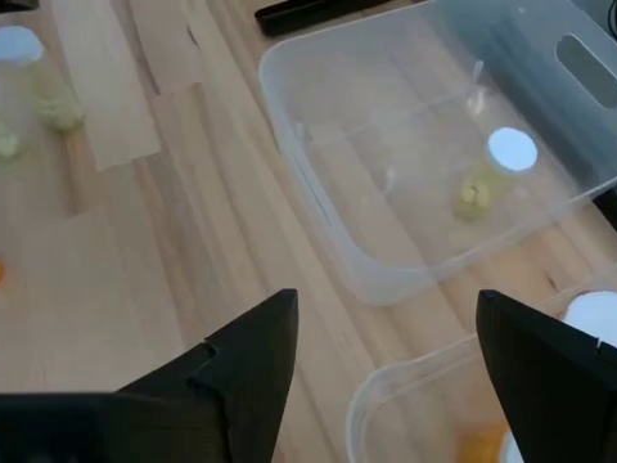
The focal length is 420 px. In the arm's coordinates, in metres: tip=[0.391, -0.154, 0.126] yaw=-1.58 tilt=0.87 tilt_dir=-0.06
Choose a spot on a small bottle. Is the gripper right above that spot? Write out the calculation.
Small bottle: at (12, 45)
Where the gripper would land: (358, 385)
Gap right in the image ≈ -0.194 m
Gap up in the image ≈ 0.161 m
Image right, in the arm's axes = (cos(yaw), sin(yaw)) = (cos(-1.58), sin(-1.58)) = (-0.009, -1.000)
Image up, in the arm's axes = (-sin(yaw), cos(yaw)) = (1.000, -0.009)
Move = gap right × image right + gap up × image up = -0.194 × (-0.009, -1.000) + 0.161 × (1.000, -0.009) = (0.163, 0.193) m
New position = tip + move = (0.391, -0.154) + (0.163, 0.193) = (0.554, 0.039) m
Length of the move = √(0.163² + 0.193²) = 0.253 m
Lined up (within 0.02 m)? 0.253 ≥ 0.02, so no
